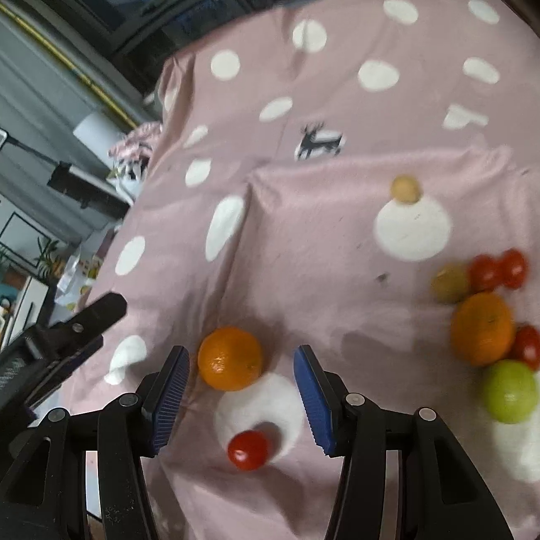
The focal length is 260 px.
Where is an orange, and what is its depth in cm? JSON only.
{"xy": [229, 355], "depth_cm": 15.8}
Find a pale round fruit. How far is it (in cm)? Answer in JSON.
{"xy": [405, 190], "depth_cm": 17.1}
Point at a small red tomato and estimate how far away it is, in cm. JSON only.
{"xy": [248, 449], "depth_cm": 13.4}
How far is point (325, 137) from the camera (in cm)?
27.5
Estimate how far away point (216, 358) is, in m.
0.159
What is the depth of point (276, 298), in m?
0.207
